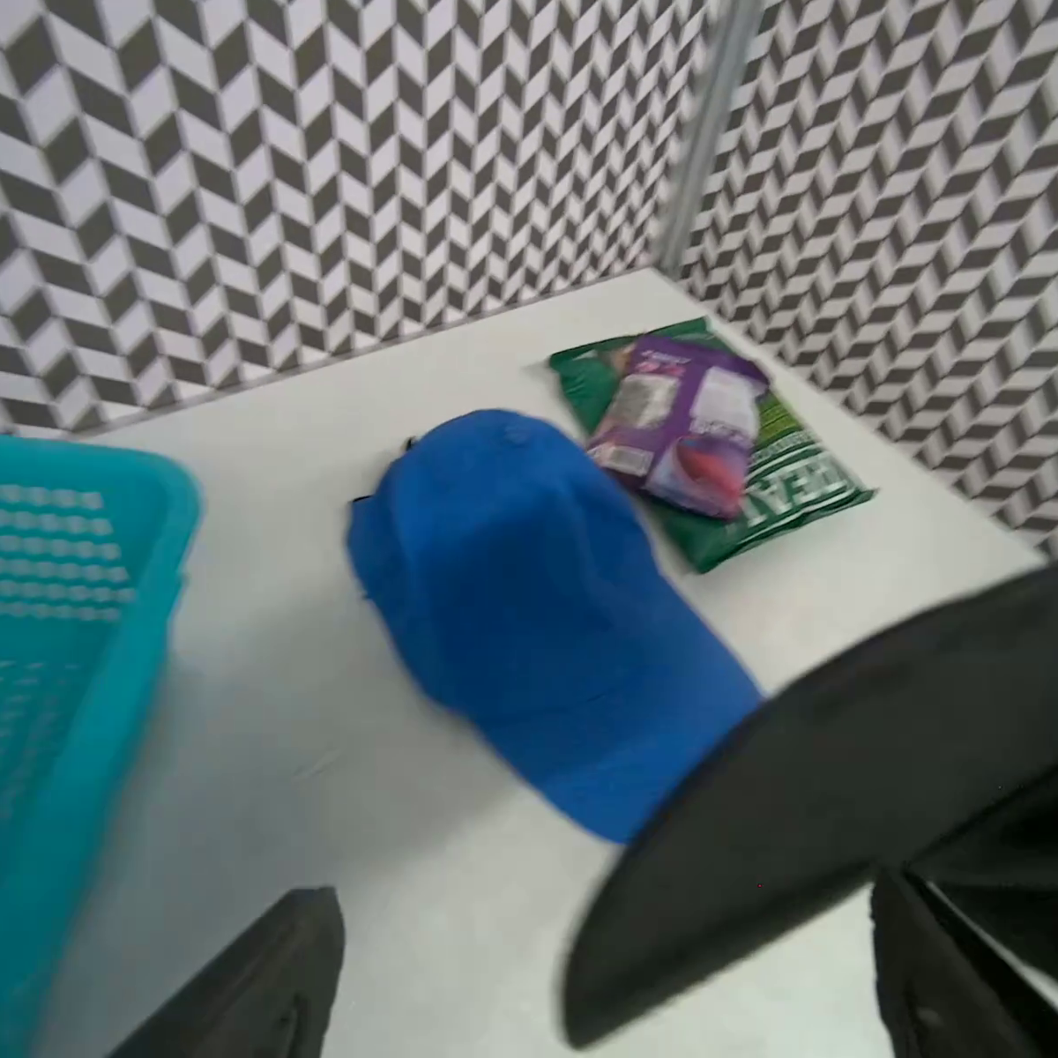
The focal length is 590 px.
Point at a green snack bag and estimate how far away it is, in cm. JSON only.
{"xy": [784, 495], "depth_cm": 46.5}
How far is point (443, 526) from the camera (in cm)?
33.6
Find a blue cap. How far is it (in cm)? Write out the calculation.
Location: (525, 606)
Edge pixels: (451, 713), (637, 519)
Apparent size = sqrt((637 - 451)^2 + (713 - 519)^2) = 269 px
True size: about 16.6 cm
Depth = focal length * true size / apparent size = 590 * 16.6 / 269 = 36.4 cm
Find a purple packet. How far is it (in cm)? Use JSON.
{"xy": [682, 429], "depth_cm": 47.3}
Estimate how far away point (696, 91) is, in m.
0.62
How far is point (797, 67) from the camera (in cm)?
57.5
